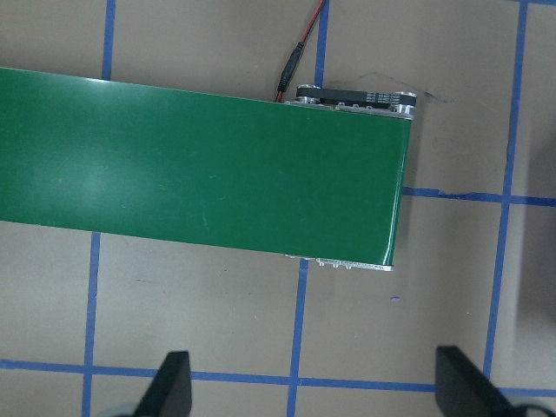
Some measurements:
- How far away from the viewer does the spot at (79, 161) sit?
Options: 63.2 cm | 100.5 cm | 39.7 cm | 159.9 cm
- 39.7 cm
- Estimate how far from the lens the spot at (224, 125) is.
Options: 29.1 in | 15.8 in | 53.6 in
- 15.8 in
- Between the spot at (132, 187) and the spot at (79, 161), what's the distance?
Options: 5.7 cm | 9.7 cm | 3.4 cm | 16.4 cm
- 5.7 cm
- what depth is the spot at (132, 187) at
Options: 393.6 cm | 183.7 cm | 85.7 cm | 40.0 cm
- 40.0 cm
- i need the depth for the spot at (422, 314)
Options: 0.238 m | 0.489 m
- 0.489 m
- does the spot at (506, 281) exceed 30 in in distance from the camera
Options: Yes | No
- No
